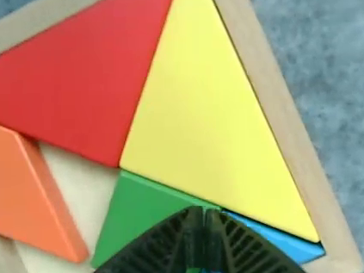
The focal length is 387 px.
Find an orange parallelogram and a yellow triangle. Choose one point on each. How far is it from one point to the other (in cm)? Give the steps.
Orange parallelogram: at (14, 187), depth ≈ 13.1 cm
Yellow triangle: at (206, 127), depth ≈ 12.2 cm
Difference in the image plane ≈ 6.8 cm
Depth difference = 13.1 - 12.2 = 0.9 cm
Straight-line distance = √(difference in the image plane² + depth difference²) = √(6.8² + 0.9²) = 6.9 cm
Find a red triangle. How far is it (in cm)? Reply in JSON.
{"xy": [74, 79], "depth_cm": 12.5}
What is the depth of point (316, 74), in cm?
12.6
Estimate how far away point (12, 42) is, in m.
0.127
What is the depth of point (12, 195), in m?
0.131
